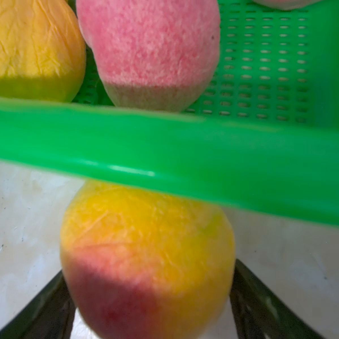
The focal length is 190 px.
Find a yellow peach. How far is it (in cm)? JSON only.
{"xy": [145, 249], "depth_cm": 6.3}
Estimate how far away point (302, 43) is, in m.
0.14
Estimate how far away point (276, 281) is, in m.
0.11
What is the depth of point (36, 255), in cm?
14.1
